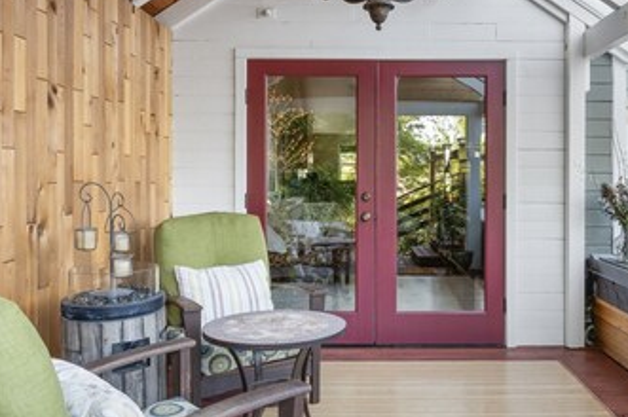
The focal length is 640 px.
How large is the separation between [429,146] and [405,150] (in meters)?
0.19

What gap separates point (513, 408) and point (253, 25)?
3243mm

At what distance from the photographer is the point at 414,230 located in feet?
15.8

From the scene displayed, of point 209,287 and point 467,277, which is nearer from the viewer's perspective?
point 209,287

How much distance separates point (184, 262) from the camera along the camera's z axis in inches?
150

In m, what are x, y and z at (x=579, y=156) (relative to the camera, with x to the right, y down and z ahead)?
(1.98, -0.39, 4.57)

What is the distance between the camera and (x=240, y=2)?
4.85 m

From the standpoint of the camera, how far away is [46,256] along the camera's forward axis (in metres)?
3.06

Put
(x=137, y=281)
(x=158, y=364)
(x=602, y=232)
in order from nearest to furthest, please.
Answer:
(x=158, y=364), (x=137, y=281), (x=602, y=232)

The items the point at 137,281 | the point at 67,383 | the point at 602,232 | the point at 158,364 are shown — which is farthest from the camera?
the point at 602,232

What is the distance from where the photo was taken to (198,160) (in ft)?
16.2

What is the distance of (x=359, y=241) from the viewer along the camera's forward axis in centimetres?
485

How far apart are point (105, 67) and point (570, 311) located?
3.61m

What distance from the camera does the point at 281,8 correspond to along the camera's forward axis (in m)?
4.83

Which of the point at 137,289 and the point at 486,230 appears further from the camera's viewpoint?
the point at 486,230

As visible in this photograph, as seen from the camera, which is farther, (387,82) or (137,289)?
(387,82)

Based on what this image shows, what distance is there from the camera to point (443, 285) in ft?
15.9

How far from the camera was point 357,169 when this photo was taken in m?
4.82

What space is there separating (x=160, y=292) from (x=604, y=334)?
3.23 meters

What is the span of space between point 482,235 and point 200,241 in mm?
2148

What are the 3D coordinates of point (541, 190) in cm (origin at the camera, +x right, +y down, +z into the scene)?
(172, -14, 467)

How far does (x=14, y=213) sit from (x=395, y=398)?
225 cm

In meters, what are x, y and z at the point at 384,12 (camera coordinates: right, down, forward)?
(0.31, -0.87, 2.78)
